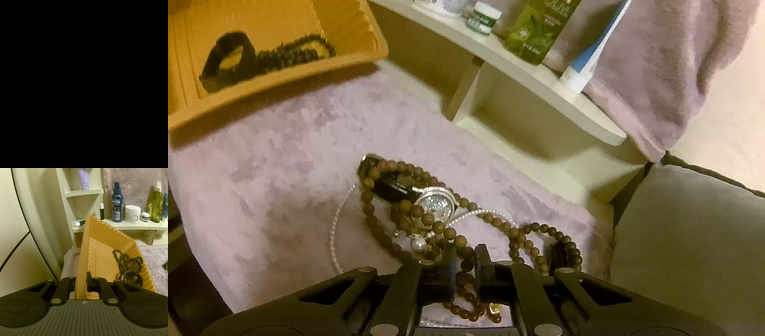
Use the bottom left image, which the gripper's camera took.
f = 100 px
The orange tray at [100, 230] or the black watch at [132, 279], farther from camera?
A) the orange tray
B) the black watch
Answer: A)
Is the spot at [24, 272] more distant from the camera than 500 millimetres?
A) No
B) Yes
Answer: A)
How far does the camera sit from the spot at [141, 215]?
A) 568 millimetres
B) 323 millimetres
Answer: B)
Does the camera see the spot at [160, 233] at a greater distance than the spot at [88, 184]?
A) Yes
B) No
Answer: A)
Checking: how far is the spot at [103, 206] from my camera right now?
A) 313 millimetres
B) 566 millimetres
C) 1847 millimetres
D) 1022 millimetres
Answer: A)
The spot at [109, 250] — depth?
A) 317 millimetres
B) 586 millimetres
Answer: A)
